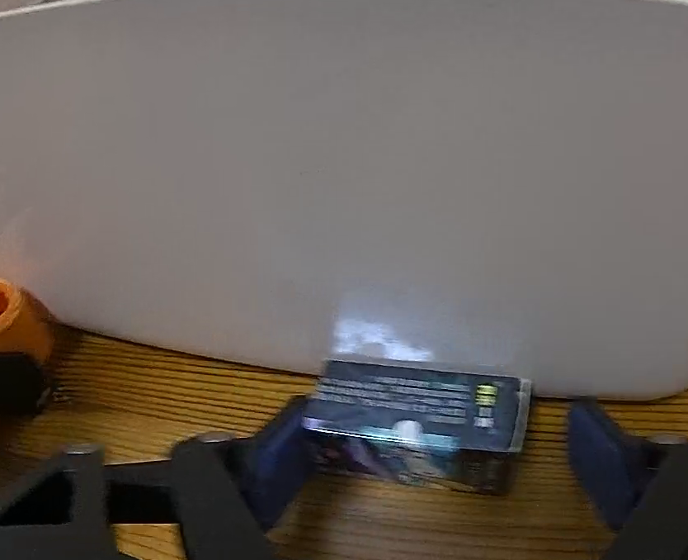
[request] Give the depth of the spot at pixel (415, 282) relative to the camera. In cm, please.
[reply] It's roughly 13.1 centimeters from the lens.
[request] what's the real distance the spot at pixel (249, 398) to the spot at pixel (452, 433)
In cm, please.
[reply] Approximately 7.4 centimeters.
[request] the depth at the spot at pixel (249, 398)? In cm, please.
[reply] Around 17.9 centimeters.
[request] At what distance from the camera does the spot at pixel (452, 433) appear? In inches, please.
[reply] 4.9 inches.
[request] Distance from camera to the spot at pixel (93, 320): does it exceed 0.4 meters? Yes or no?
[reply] no
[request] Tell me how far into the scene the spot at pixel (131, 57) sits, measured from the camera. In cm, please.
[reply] It's about 10.5 centimeters away.
